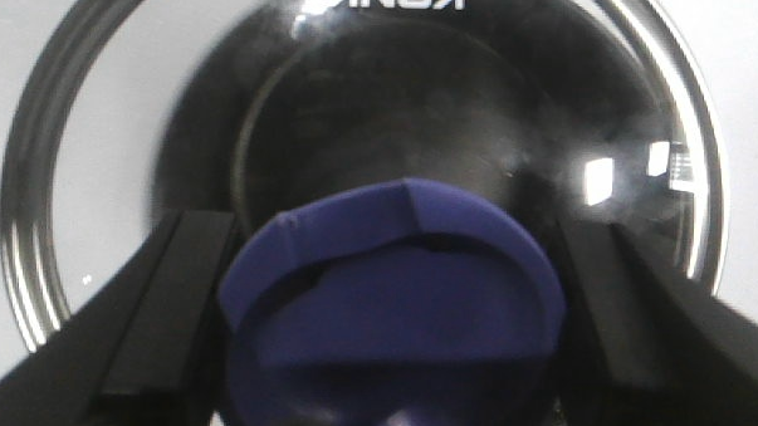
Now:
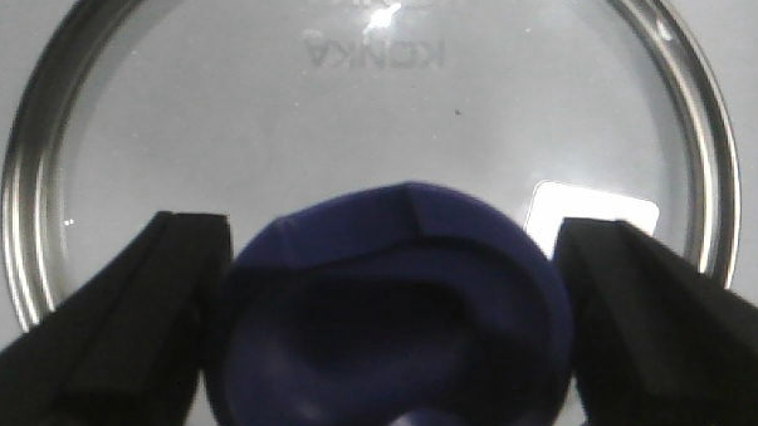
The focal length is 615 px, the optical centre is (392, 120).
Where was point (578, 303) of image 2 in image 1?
on the gripper
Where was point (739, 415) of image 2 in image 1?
on the gripper
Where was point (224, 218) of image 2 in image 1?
on the gripper
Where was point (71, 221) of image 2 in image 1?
out of view
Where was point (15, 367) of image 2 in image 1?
on the gripper
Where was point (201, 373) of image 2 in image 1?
on the gripper
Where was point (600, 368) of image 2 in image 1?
on the gripper
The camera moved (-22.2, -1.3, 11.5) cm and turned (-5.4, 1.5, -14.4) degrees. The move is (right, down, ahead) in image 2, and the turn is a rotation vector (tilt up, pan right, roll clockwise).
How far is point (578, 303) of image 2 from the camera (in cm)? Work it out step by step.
Same point in image 1: it moves with the camera, so can't triangulate
Estimated depth ~ 10.0 cm
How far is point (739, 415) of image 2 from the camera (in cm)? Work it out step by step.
Same point in image 1: it moves with the camera, so can't triangulate
Estimated depth ~ 7.3 cm
